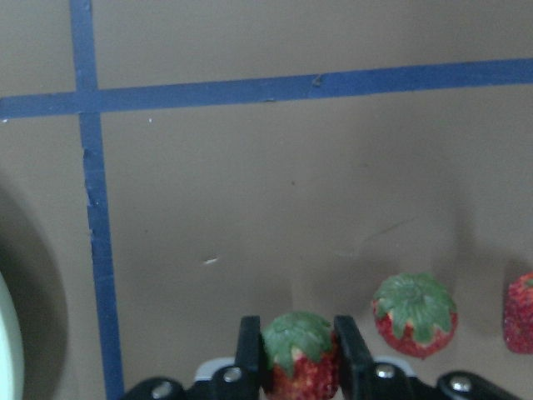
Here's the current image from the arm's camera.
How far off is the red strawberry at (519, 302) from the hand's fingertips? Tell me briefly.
Approximately 8.7cm.
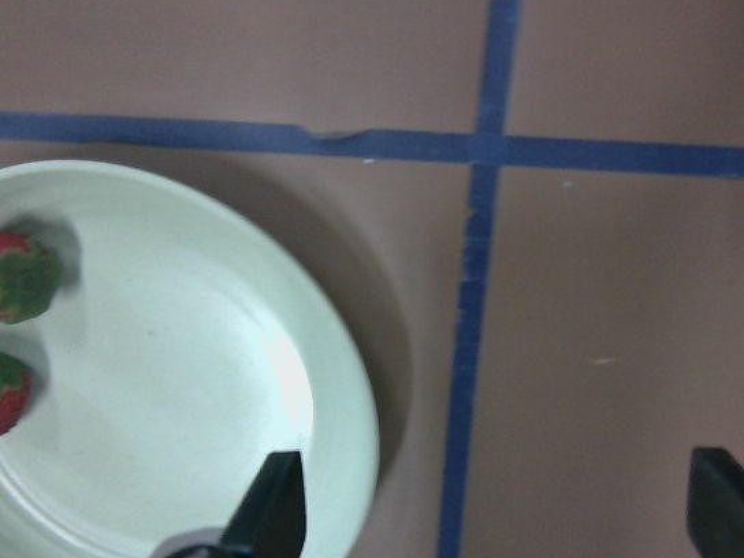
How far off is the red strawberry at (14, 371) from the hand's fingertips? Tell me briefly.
Approximately 19.0cm.
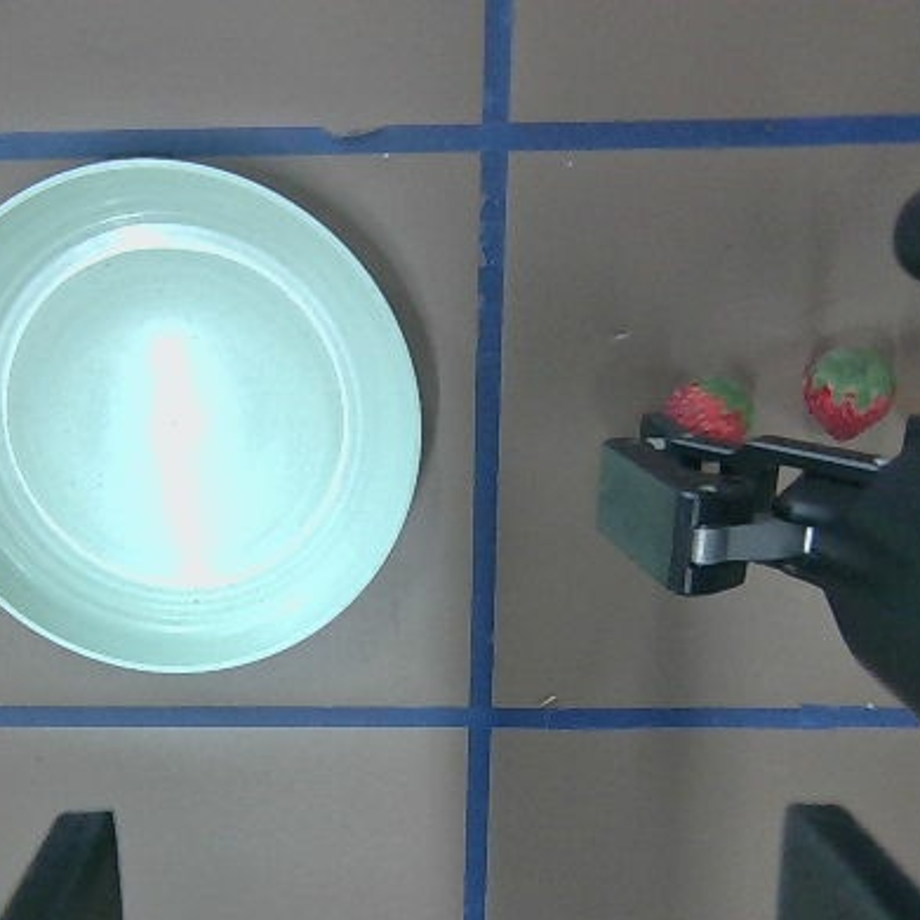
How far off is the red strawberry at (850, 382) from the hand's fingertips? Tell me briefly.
Approximately 31.4cm.
